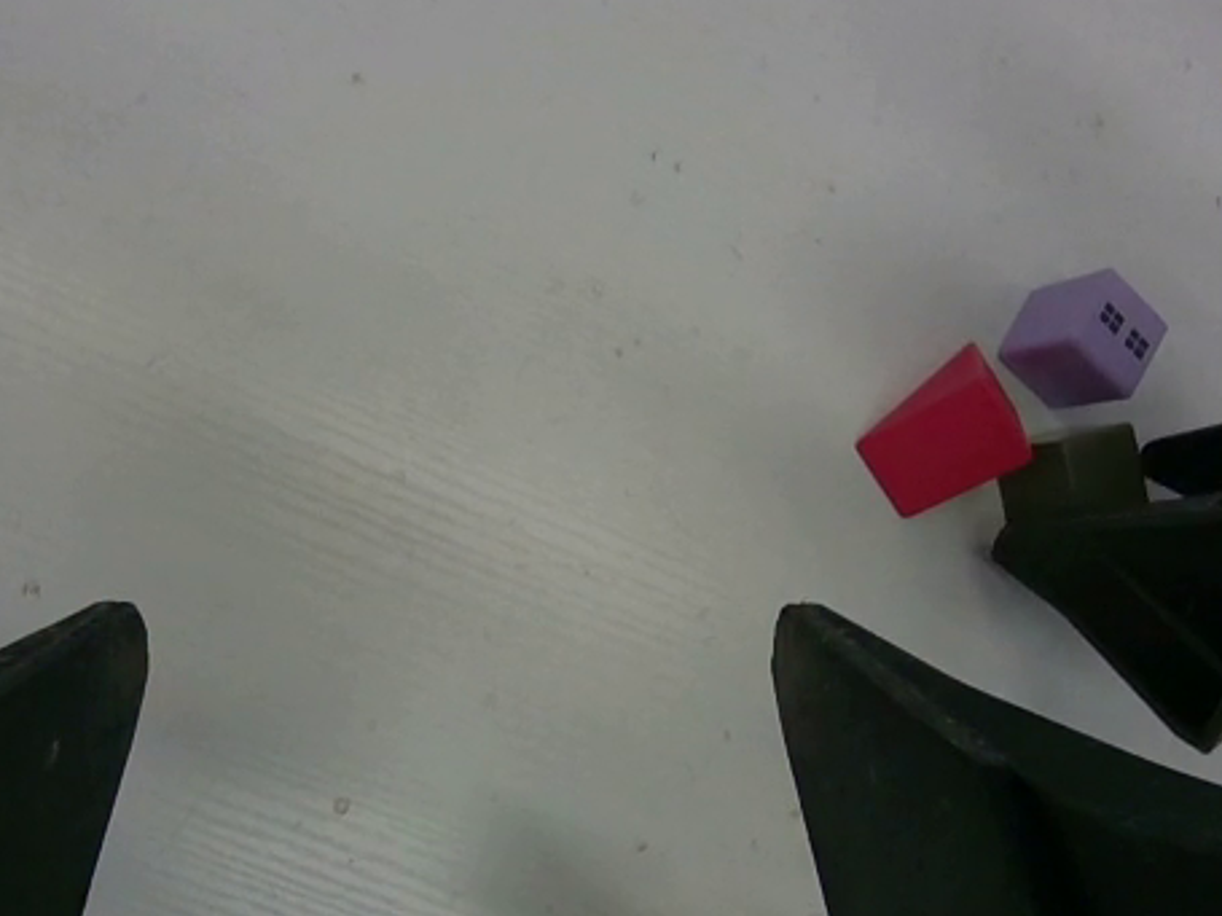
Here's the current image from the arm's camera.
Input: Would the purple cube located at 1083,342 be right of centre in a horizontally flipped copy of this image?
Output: No
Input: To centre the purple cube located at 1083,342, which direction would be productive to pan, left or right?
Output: Right
